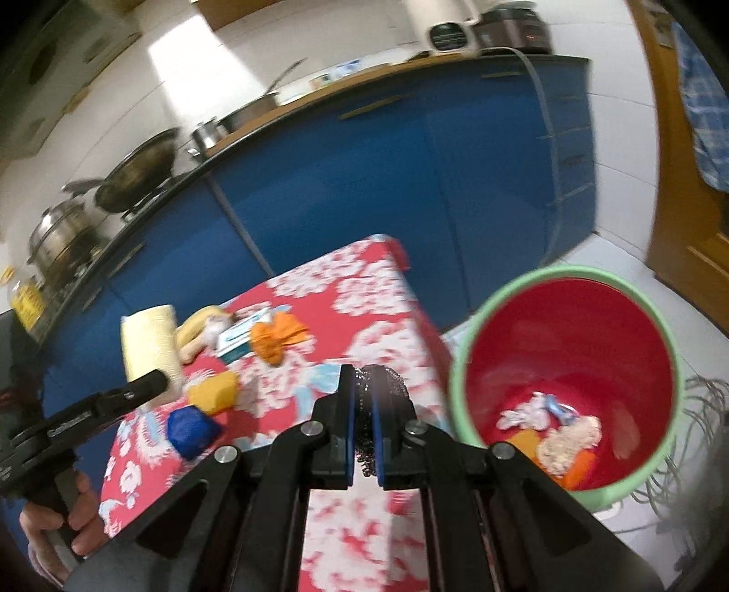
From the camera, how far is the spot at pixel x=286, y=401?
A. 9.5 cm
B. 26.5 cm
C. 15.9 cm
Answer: B
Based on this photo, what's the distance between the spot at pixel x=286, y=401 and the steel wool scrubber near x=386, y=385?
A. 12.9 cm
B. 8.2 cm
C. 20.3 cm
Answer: C
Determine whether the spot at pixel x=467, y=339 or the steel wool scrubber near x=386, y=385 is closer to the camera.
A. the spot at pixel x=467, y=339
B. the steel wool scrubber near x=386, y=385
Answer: B
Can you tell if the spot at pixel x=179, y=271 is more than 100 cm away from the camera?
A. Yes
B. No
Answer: B
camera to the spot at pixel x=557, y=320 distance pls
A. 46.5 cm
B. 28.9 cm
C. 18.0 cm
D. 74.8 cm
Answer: B
